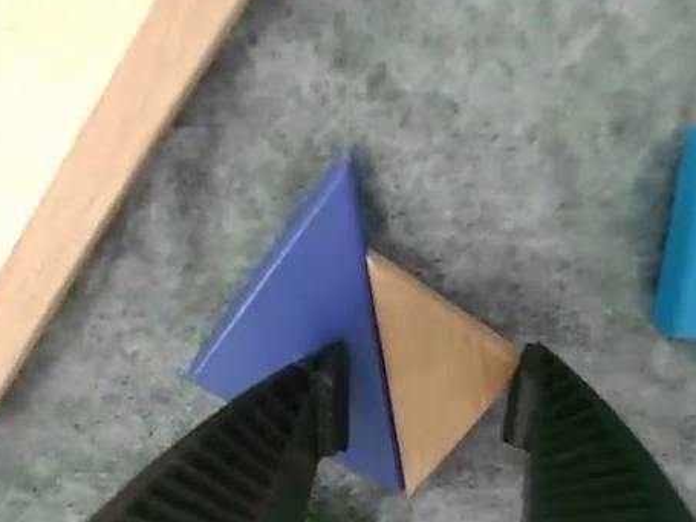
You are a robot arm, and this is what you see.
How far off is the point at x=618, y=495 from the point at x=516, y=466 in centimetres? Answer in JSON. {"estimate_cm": 5.1}
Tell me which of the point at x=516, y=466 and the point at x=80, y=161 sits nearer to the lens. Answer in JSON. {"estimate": "point at x=80, y=161"}
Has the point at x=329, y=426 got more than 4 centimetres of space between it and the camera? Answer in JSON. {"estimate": true}
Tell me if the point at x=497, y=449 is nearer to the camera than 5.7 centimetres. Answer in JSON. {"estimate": false}
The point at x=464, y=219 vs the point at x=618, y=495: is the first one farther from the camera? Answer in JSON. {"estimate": true}
